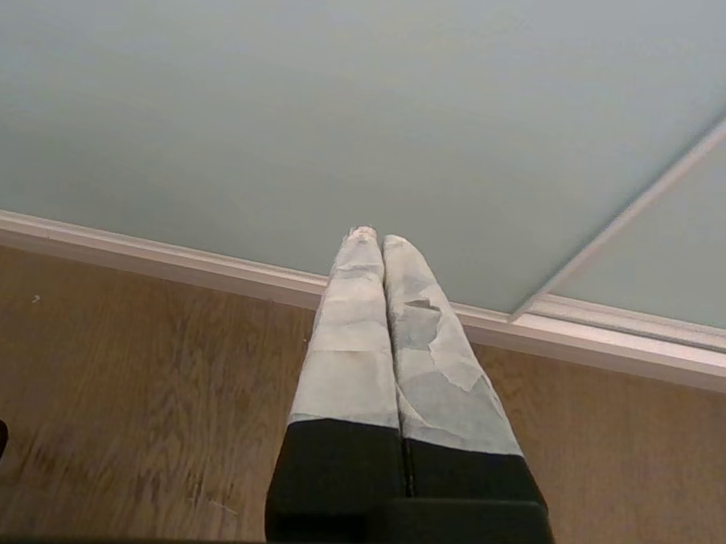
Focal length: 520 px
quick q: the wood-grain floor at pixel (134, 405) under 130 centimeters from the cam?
Yes
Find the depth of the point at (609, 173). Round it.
Approx. 42 centimeters
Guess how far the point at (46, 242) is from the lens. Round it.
Approx. 67 centimeters
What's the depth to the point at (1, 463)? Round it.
Approx. 58 centimeters
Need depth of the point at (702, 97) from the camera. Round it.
Approx. 35 centimeters
